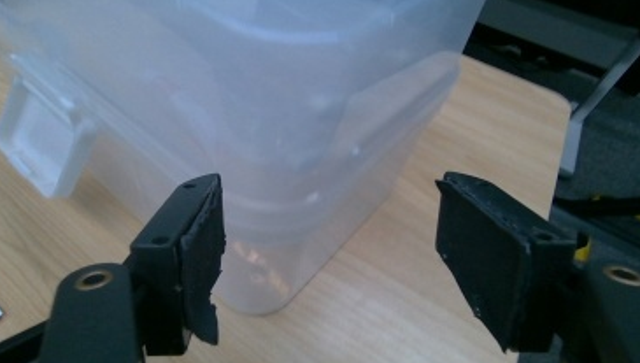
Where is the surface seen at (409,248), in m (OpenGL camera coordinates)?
(0.064, -0.048, -0.280)

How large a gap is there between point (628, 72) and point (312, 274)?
219.8cm

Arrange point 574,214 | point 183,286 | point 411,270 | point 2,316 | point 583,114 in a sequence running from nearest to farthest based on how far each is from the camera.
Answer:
1. point 183,286
2. point 2,316
3. point 411,270
4. point 574,214
5. point 583,114

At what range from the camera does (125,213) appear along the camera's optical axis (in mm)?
258

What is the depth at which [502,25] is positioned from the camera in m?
1.57

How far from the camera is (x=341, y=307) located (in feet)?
0.80

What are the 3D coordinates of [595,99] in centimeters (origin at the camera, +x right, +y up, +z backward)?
(105.4, 31.7, -150.6)

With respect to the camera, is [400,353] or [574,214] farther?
[574,214]

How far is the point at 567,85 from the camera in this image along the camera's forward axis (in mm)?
1831

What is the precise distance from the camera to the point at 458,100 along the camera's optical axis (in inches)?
16.56

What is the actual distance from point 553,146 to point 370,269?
10.07 inches

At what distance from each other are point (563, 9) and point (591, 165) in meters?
0.59

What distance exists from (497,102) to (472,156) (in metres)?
0.11

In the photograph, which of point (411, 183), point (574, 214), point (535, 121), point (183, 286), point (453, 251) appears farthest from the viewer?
point (574, 214)

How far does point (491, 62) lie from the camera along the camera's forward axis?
187.9 centimetres

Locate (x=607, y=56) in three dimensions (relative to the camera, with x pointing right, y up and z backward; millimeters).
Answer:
(1052, 457, -1438)

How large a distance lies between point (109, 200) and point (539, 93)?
1.525 feet

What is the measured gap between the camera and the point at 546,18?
57.80 inches

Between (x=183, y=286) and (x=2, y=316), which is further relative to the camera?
(x=2, y=316)

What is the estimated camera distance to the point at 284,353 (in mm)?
220

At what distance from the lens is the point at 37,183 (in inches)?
7.89

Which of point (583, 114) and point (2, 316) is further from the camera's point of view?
point (583, 114)

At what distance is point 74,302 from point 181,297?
17mm
